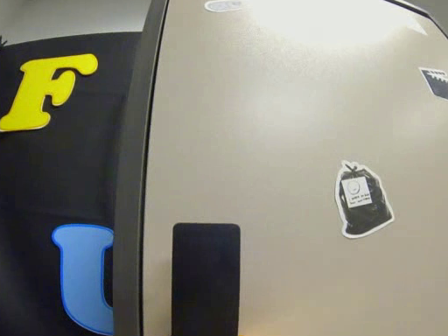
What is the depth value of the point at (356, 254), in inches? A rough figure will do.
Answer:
approximately 6 inches
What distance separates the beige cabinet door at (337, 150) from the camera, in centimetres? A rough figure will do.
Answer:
approximately 17 centimetres
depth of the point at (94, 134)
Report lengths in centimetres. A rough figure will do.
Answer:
approximately 65 centimetres
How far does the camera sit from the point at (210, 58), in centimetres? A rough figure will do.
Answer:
approximately 20 centimetres
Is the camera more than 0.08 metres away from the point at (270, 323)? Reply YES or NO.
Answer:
YES
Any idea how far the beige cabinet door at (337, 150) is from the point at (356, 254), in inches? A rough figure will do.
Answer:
approximately 3 inches
